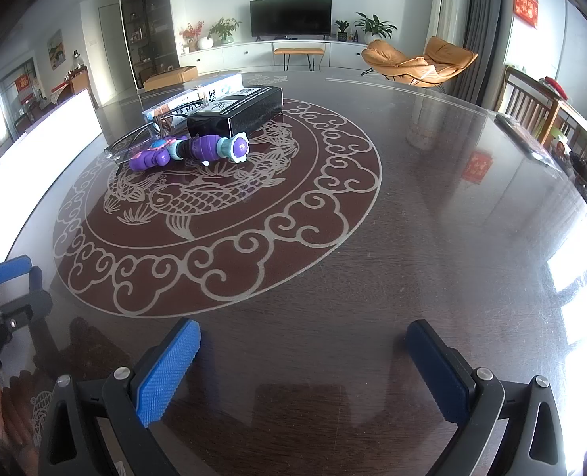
depth margin the spot at (301, 103) over the spot at (442, 187) (centimeters):
11.1
the spot at (350, 382) depth (from camera) (centimeters):
9.0
measured depth of the spot at (402, 90) (centimeters):
35.6
closer to viewer the spot at (349, 387) vs the spot at (186, 310):
spot at (349, 387)
the spot at (152, 328) distance from viewpoint (centimeters):
10.6
